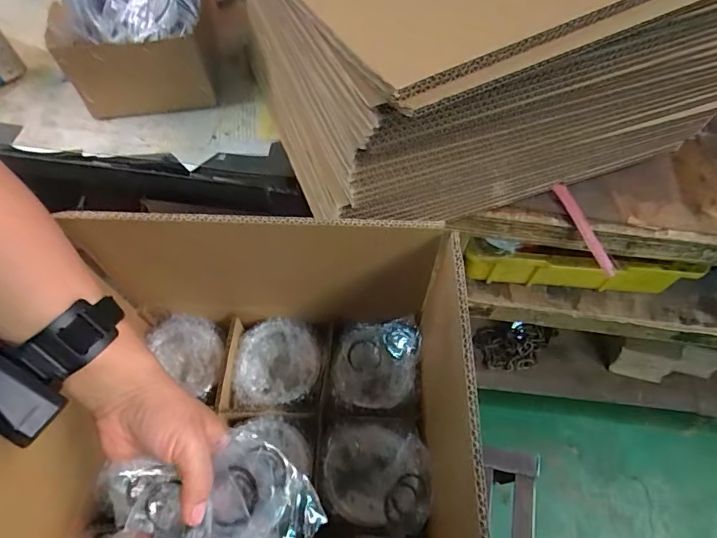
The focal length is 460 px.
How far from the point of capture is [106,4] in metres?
0.554

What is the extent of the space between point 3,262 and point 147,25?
0.352 m

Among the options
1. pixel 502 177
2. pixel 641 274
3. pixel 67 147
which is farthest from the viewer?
pixel 641 274

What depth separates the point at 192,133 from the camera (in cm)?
52.8

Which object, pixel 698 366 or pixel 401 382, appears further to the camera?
pixel 698 366

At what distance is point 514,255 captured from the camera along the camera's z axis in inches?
23.86

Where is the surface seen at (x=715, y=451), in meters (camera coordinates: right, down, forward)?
(0.825, 0.421, 1.057)

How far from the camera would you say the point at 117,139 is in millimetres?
527

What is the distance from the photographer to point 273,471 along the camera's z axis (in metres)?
0.342

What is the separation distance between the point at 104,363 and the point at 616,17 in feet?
1.465

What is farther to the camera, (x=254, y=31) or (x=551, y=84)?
(x=254, y=31)

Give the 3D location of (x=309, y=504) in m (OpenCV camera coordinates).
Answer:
(-0.037, 0.179, 0.346)

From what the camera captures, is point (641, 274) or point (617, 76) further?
point (641, 274)

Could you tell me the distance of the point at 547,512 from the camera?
40.66 inches

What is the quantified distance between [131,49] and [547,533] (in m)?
1.173

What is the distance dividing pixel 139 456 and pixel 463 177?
1.137ft

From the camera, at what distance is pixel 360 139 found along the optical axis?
33.4cm

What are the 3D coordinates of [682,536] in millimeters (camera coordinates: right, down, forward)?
(717, 593, 1012)

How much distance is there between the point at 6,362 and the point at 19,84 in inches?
17.78

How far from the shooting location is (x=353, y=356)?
1.776ft

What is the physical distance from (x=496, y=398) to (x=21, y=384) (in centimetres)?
106.6

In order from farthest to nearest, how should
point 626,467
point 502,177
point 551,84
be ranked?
point 626,467 → point 502,177 → point 551,84

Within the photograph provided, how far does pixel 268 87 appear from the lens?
0.526 metres
